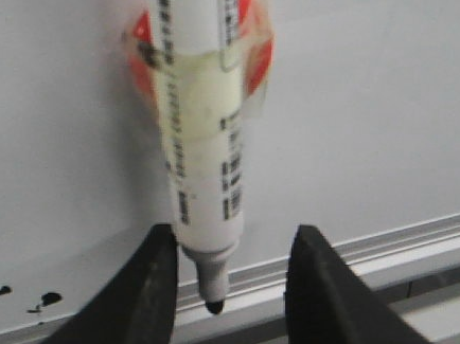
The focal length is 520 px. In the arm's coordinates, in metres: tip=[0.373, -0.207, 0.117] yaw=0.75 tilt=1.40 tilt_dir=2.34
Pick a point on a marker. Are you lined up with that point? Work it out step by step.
Marker: pixel (197, 92)
Where the gripper would land if lowered vertically: (232, 261)
Error right in the picture ≈ -0.005 m
Error up in the picture ≈ -0.004 m
Picture right, in the arm's axes = (cos(yaw), sin(yaw)) = (cos(0.75), sin(0.75)) = (0.732, 0.682)
Picture up, in the arm's axes = (-sin(yaw), cos(yaw)) = (-0.682, 0.732)
Move = error right * picture right + error up * picture up = -0.005 * (0.732, 0.682) + (-0.004) * (-0.682, 0.732) = (-0.001, -0.006) m
Goal = tip + move = (0.373, -0.207) + (-0.001, -0.006) = (0.372, -0.213) m
Length of the move = sqrt((-0.001)^2 + (-0.006)^2) = 0.006 m
Lined up (within 0.02 m)? 0.006 < 0.02, so yes
